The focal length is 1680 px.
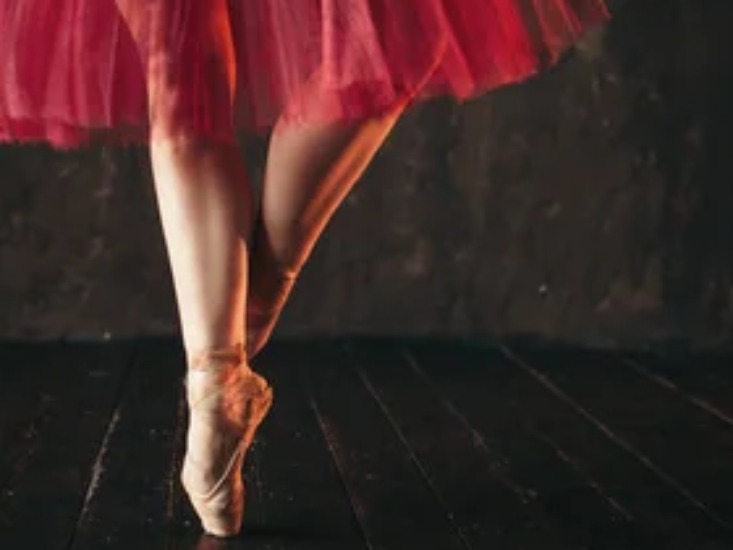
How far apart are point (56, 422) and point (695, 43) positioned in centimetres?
146

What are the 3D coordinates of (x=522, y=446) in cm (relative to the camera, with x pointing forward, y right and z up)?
(226, 21, -23)

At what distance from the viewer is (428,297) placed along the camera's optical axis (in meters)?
3.16

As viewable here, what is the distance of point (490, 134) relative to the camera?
3.14 metres

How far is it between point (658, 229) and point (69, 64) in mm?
1600

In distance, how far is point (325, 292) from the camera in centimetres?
314

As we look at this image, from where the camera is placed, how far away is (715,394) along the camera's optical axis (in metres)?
2.74

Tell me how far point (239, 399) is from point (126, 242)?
144 centimetres

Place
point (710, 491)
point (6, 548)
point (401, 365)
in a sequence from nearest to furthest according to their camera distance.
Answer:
point (6, 548) → point (710, 491) → point (401, 365)

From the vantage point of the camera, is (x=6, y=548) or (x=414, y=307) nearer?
(x=6, y=548)

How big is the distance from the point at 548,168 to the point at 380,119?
140cm

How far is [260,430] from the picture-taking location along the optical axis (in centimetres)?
232

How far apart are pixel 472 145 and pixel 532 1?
3.92 ft

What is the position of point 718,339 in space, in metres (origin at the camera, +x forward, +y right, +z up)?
(3.20, 0.65, -0.12)

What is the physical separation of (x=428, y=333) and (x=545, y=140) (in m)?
0.42

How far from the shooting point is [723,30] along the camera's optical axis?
3152 mm

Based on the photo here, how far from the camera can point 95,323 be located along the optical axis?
10.2 feet

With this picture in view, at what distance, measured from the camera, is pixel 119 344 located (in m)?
3.08

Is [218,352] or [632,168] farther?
[632,168]

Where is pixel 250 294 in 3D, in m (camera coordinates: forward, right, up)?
(1.84, -0.13, -0.02)

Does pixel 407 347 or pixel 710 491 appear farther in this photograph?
pixel 407 347

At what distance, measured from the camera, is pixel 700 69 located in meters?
3.15

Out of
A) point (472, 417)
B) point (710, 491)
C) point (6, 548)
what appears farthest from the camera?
point (472, 417)
